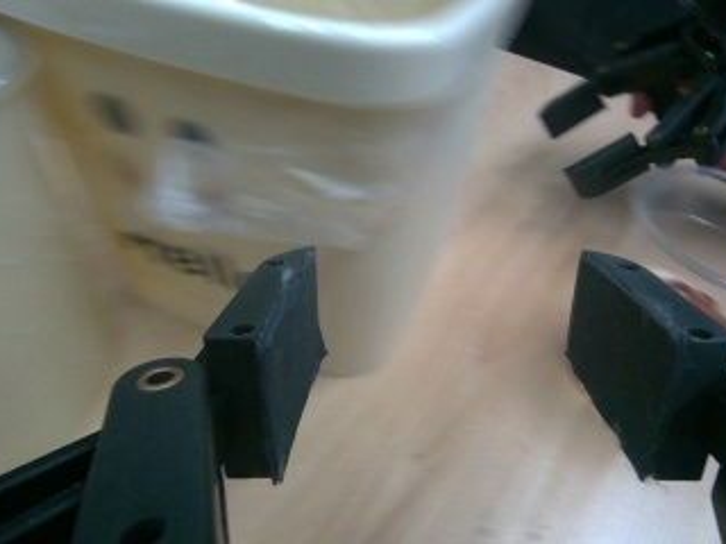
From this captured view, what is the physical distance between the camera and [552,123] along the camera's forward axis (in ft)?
1.043

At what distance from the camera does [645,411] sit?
0.076m

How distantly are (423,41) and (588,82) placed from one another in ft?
0.772

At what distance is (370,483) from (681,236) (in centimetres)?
25.2

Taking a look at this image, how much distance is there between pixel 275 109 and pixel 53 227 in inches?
3.50

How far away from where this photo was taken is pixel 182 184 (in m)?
0.153

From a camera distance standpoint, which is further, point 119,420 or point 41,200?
point 41,200

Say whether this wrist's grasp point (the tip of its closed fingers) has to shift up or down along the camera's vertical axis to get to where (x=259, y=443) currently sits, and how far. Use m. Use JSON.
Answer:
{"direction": "down", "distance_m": 0.019}

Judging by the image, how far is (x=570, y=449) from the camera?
19.8 centimetres

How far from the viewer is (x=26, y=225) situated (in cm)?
15.5

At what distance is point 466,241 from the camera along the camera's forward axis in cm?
29.0

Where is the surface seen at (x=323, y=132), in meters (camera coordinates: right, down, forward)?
(-0.010, -0.038, 0.135)

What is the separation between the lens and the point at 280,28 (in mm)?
118

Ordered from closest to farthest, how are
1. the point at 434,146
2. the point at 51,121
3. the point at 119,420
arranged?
the point at 119,420 < the point at 434,146 < the point at 51,121

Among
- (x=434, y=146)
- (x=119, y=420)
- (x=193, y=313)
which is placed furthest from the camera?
(x=193, y=313)

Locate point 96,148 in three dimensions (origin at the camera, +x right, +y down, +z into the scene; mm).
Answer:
(-89, -41, 172)

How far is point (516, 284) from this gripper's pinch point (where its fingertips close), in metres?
0.167

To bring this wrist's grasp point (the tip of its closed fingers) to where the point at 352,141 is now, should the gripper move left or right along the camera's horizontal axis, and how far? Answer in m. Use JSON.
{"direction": "left", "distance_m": 0.021}

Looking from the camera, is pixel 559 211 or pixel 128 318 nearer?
pixel 128 318

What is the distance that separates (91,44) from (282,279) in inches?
3.96

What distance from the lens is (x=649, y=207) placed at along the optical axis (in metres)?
0.321

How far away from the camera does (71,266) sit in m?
0.181

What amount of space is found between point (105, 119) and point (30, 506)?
129 millimetres

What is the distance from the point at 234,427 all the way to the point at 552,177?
0.321 metres

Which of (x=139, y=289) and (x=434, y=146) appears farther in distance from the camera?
(x=139, y=289)

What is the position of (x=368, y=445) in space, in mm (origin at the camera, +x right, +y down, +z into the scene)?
(3, 70, 198)

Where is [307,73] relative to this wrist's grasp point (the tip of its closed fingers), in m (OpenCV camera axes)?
(-0.032, -0.056, 0.009)
